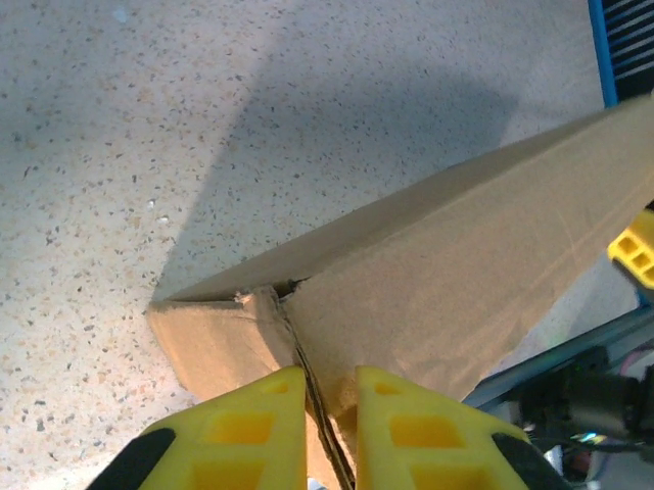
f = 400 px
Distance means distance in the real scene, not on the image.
So how far is the point at x=75, y=78 from the point at x=324, y=121? Answer: About 6.2 inches
So how far is the point at x=216, y=28 from the point at x=339, y=258? Answer: About 8.6 inches
So how far is the point at x=56, y=389 from the point at x=572, y=114? Answer: About 24.2 inches
Can you tell how far the point at x=216, y=28 is from the camera? Answer: About 10.1 inches
